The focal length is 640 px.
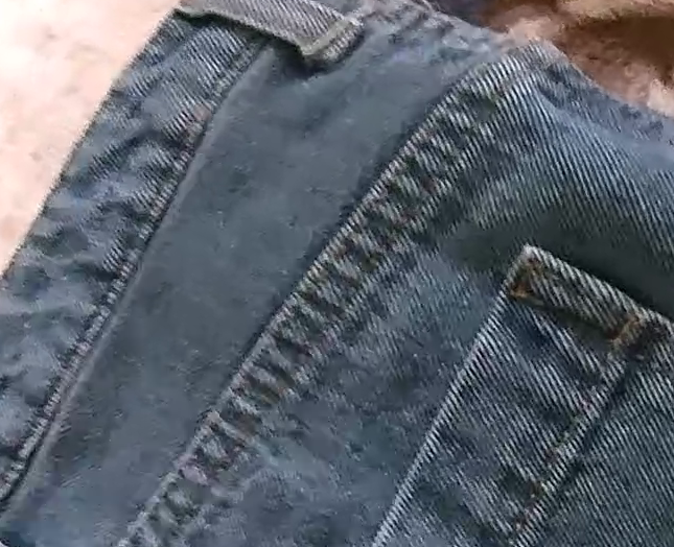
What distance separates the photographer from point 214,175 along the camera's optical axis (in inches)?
6.13

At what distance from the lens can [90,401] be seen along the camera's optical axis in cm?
15.4

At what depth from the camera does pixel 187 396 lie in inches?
5.63

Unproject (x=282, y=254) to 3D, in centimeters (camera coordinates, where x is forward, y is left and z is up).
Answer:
(14.2, 1.2, 0.4)

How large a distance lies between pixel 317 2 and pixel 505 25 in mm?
50

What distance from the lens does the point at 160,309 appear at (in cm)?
15.2

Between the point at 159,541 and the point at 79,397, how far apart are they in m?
0.044

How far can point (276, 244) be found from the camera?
0.143 metres

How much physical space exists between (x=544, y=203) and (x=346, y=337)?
0.049 meters

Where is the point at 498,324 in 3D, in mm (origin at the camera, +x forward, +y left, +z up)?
(122, -32, -10)

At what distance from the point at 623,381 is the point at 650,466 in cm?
1.7

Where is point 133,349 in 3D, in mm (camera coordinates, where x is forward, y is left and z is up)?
(153, 51, -17)

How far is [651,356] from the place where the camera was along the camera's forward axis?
0.109 m

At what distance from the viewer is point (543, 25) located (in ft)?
0.501

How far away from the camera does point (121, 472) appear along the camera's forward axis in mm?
145

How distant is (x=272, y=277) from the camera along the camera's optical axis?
0.142m

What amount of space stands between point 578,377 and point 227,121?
105mm

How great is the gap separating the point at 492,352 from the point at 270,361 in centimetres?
4.8
